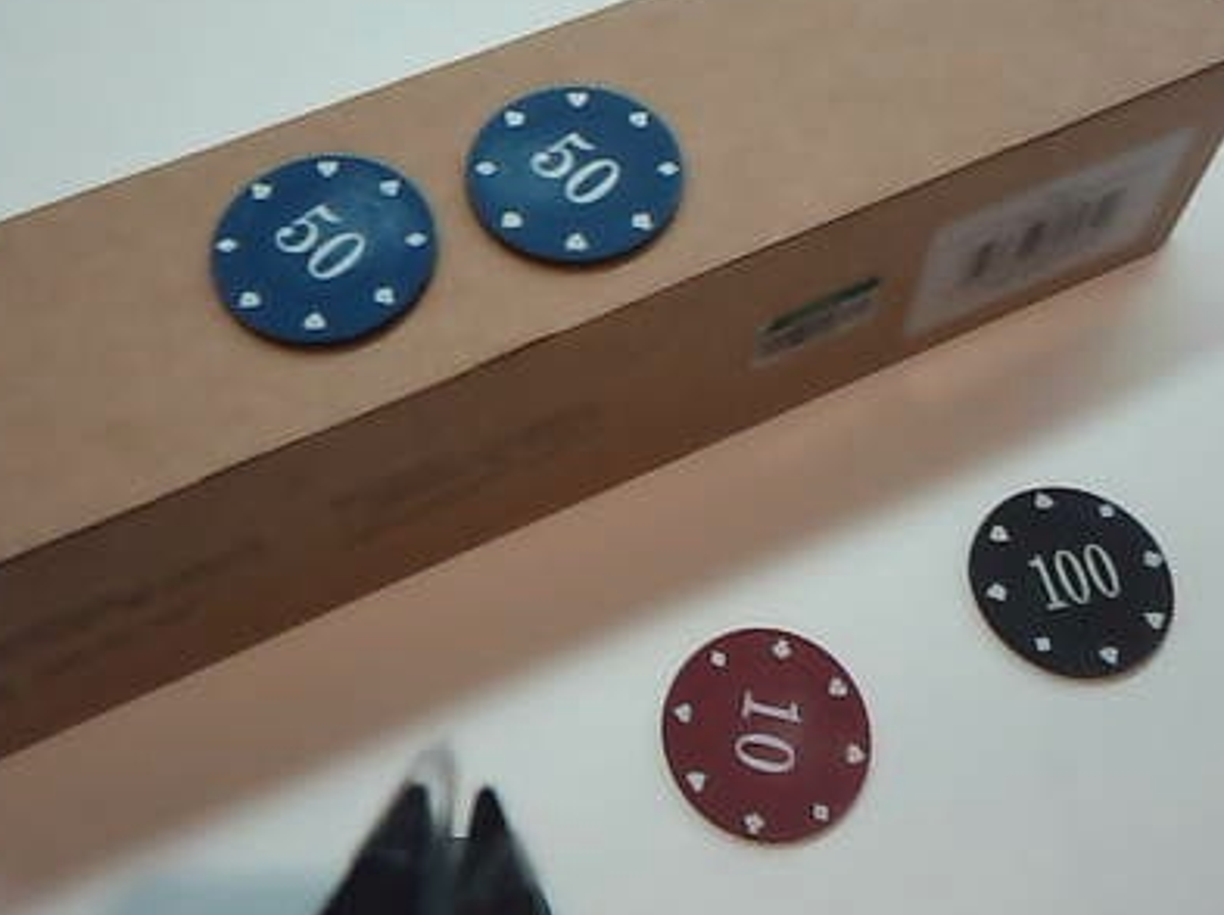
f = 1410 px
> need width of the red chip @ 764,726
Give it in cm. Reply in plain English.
A grasp on the red chip @ 764,726 requires a jaw opening of about 3.8 cm.
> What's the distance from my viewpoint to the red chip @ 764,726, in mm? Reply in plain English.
In this image, the depth of the red chip @ 764,726 is roughly 264 mm.
